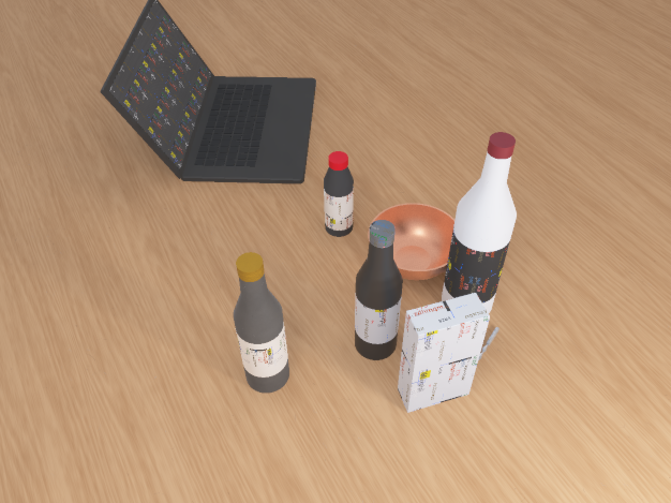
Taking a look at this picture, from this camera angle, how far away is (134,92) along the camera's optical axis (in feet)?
3.59

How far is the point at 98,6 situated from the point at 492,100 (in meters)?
1.01

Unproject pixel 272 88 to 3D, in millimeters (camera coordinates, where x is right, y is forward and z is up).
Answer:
(-130, 1337, 339)

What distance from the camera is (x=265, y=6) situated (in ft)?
5.26

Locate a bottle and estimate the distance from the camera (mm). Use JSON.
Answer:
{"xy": [338, 195], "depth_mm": 994}

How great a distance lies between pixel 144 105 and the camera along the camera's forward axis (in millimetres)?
1109

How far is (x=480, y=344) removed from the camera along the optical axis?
0.77m

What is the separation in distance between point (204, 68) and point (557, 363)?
2.986ft

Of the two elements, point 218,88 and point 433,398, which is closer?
point 433,398

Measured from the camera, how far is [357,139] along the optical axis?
1.24m

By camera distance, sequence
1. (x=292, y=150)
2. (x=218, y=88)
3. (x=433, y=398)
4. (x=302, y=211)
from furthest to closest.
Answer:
1. (x=218, y=88)
2. (x=292, y=150)
3. (x=302, y=211)
4. (x=433, y=398)

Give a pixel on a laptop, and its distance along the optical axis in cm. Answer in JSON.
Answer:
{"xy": [208, 109], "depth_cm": 128.8}

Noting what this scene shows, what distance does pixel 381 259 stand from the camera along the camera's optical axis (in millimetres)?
765

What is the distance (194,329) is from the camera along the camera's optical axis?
3.077 ft

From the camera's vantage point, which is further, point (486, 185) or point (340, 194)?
point (340, 194)

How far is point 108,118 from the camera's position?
129.3cm

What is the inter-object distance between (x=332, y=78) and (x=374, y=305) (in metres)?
0.72

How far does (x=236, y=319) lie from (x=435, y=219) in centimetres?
40.4

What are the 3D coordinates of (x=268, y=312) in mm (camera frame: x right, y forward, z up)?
(-79, 758, -72)

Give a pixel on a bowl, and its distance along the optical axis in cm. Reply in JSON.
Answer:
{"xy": [419, 239], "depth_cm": 104.5}
